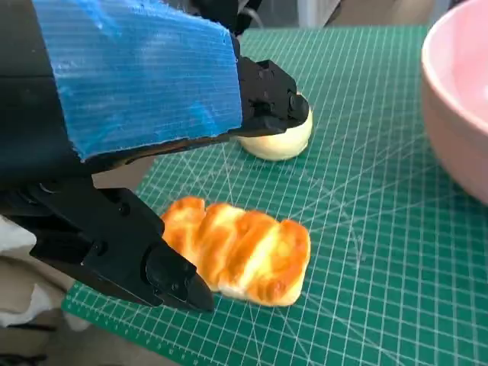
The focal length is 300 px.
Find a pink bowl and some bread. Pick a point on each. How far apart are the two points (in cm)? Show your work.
Pink bowl: at (454, 49), depth ≈ 23.5 cm
Bread: at (252, 257), depth ≈ 18.4 cm
Offset across the image ≈ 22.2 cm
Depth offset = 23.5 - 18.4 = 5.1 cm
Straight-line distance = √(offset across the image² + depth offset²) = √(22.2² + 5.1²) = 22.8 cm
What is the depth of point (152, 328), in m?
0.210
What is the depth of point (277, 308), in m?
0.202
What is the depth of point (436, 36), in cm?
20.7
